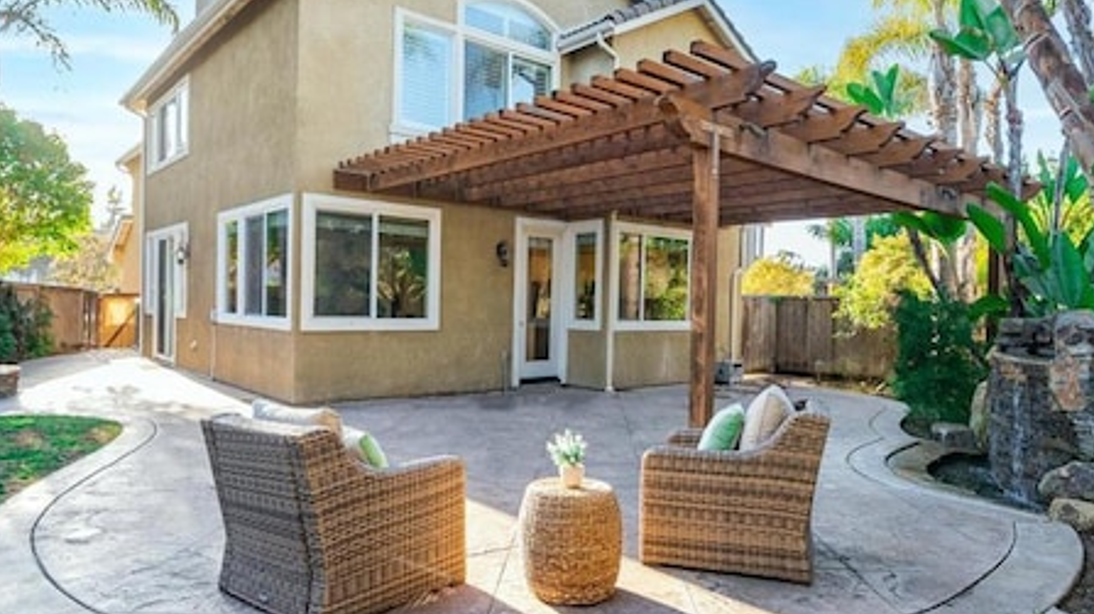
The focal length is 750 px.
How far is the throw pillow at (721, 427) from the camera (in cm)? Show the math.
Endpoints: (729, 404), (729, 451)
Actual size ≈ 27.2 cm
Apparent size = 451 − 404 = 47 px
Depth = focal length × actual size ÷ apparent size = 750 × 27.2 ÷ 47 = 434.0 cm
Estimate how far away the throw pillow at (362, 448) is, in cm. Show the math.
Endpoints: (344, 426), (387, 468)
Actual size ≈ 30.0 cm
Apparent size = √((387 − 344)² + (468 − 426)²) = 60 px
Depth = focal length × actual size ÷ apparent size = 750 × 30.0 ÷ 60 = 375.0 cm
